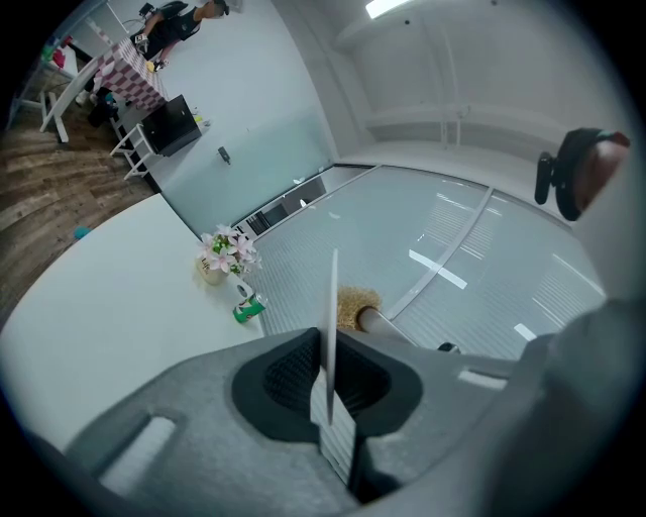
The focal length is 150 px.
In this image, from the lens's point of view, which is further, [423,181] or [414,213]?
[423,181]

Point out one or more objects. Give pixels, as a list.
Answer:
- scrubber (352, 303)

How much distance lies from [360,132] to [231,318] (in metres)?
3.109

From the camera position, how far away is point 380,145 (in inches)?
85.49

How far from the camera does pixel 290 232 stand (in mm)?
1122

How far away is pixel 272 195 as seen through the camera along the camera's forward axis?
6.566ft

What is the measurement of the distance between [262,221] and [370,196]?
1666 mm

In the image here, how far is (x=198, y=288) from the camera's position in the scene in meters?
0.366

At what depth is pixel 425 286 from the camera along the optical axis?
1.635ft

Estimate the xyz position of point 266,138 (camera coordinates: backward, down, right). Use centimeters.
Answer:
(-160.7, -147.1, -70.5)

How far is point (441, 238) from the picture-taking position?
61.2cm

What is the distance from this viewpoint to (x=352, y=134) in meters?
2.174

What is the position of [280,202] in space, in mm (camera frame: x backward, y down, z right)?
(-2149, -765, -626)

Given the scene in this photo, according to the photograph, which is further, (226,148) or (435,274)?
(226,148)

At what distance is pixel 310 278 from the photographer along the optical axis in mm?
747

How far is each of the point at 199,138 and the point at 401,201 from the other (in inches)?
87.74

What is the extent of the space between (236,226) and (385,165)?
2.038m

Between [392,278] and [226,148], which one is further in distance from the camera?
[226,148]
